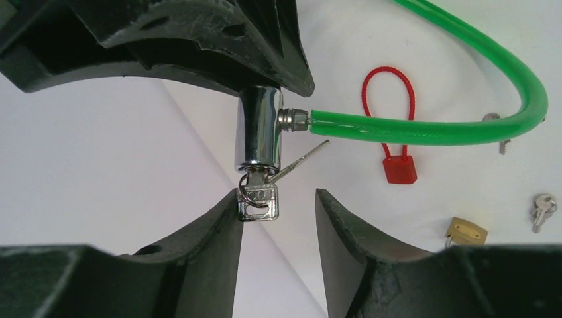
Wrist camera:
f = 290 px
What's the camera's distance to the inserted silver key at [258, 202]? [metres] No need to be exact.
0.13
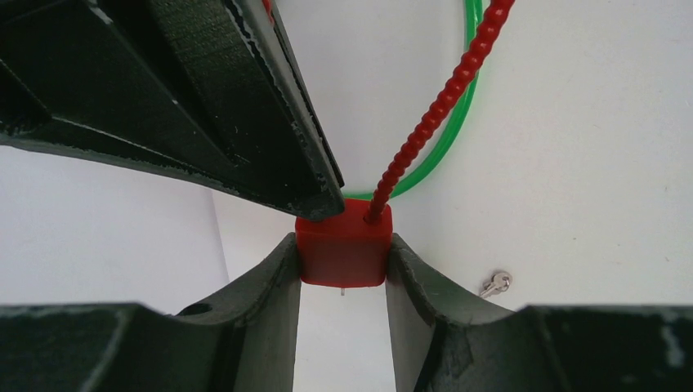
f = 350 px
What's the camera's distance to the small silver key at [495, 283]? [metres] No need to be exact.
0.31
